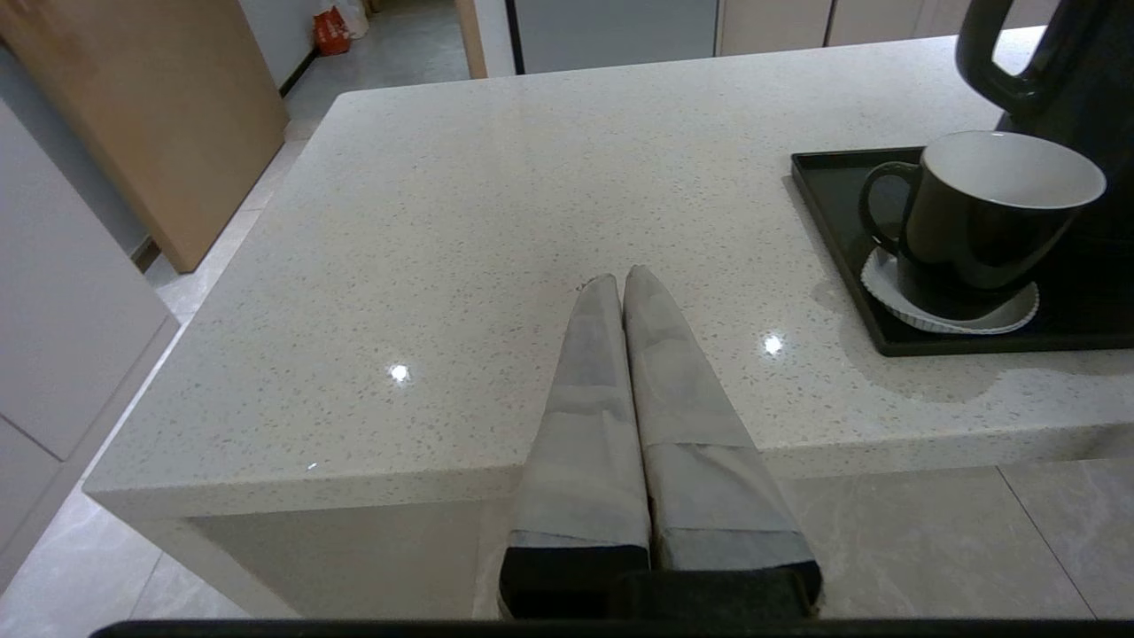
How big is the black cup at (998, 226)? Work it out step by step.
Actual size ≈ 10.5 cm
Opposite edges: (947, 136), (1029, 281)
Size in pixels = √((1029 − 947)² + (281 − 136)²) = 167 px
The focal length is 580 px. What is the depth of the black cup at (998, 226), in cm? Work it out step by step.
Distance = focal length × actual size / size in pixels = 580 × 10.5 / 167 = 36.5 cm
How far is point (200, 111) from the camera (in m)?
2.244
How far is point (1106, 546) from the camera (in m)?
1.115
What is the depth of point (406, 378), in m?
0.403
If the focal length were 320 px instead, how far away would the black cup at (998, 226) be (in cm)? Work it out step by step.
Distance = focal length × actual size / size in pixels = 320 × 10.5 / 167 = 20.1 cm
